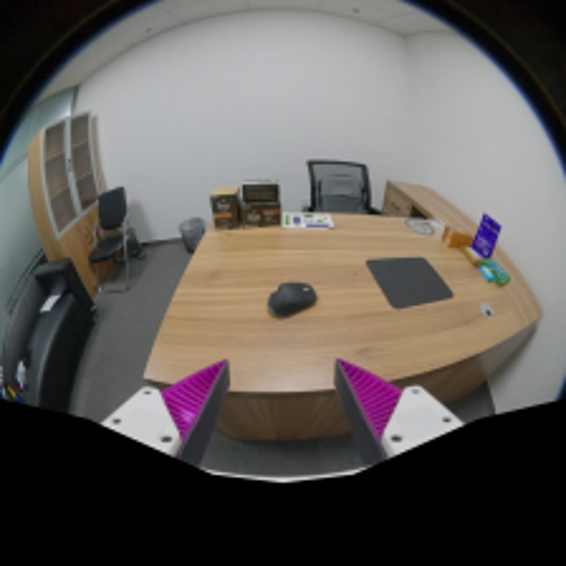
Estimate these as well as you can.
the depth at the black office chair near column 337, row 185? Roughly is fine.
About 121 cm.
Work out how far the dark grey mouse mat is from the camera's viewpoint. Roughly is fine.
About 58 cm.
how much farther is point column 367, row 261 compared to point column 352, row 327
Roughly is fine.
About 19 cm.
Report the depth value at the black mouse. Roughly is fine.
About 49 cm.
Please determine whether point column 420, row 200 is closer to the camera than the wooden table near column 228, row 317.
No.
